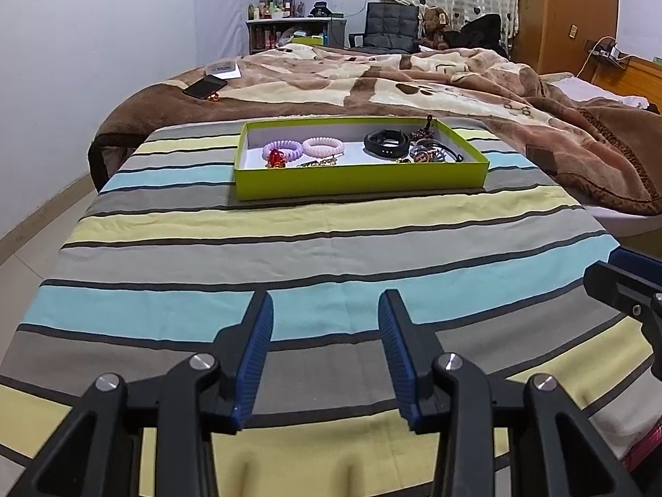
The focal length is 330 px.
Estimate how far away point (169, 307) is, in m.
0.20
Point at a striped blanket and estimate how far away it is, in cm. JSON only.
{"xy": [164, 263], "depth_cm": 23.8}
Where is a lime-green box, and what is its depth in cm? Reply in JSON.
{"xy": [256, 181], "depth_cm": 30.7}
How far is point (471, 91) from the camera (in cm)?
104.0
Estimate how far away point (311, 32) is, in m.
2.38
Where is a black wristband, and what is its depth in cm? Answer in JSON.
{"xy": [374, 140], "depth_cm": 42.3}
